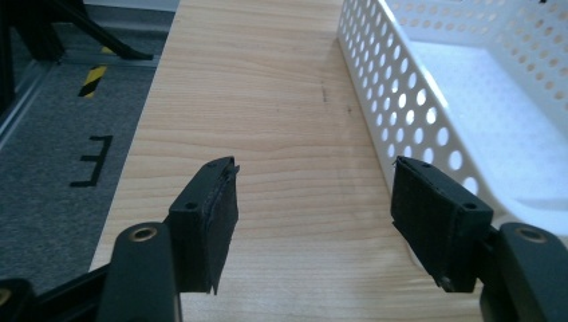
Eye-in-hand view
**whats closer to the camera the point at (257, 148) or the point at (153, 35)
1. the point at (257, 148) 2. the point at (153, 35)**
1.

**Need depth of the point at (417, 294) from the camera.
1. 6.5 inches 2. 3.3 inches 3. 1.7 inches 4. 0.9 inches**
1.

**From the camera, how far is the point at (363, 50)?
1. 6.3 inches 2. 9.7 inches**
2.

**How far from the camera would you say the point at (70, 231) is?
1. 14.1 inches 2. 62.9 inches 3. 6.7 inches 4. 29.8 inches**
4.

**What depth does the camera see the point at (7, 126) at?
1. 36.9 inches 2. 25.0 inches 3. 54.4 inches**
1.

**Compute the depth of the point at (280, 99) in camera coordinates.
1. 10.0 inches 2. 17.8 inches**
1.

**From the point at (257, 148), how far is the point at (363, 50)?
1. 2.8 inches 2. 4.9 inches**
2.

